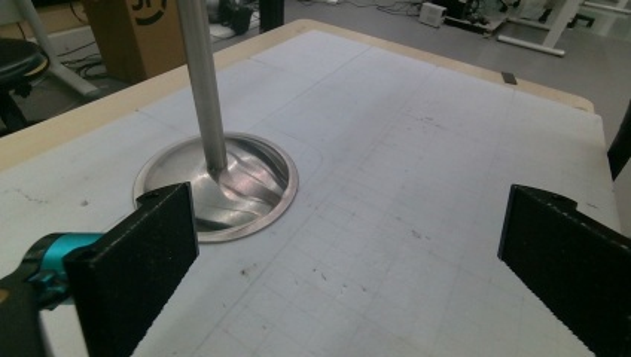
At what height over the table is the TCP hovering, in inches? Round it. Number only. 5
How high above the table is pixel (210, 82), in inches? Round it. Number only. 4
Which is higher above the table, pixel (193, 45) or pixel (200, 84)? pixel (193, 45)
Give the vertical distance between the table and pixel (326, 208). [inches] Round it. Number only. 0
